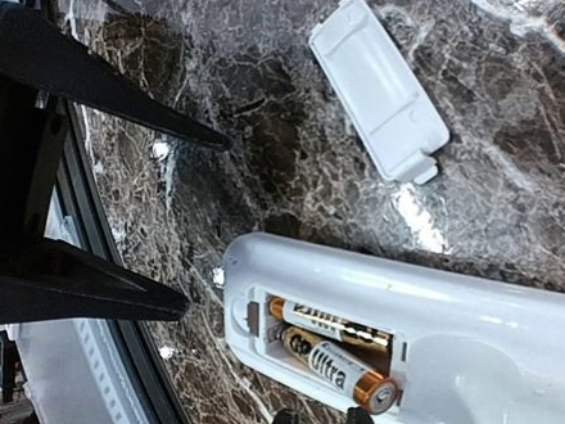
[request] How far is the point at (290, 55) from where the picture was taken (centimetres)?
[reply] ~14.6 centimetres.
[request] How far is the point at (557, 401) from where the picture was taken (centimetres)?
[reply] ~7.6 centimetres.
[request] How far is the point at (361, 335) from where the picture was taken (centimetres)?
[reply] ~11.1 centimetres.
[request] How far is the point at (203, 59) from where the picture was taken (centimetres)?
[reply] ~18.2 centimetres.
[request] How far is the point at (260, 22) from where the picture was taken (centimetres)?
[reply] ~15.6 centimetres.
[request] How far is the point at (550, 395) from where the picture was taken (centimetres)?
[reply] ~7.7 centimetres.
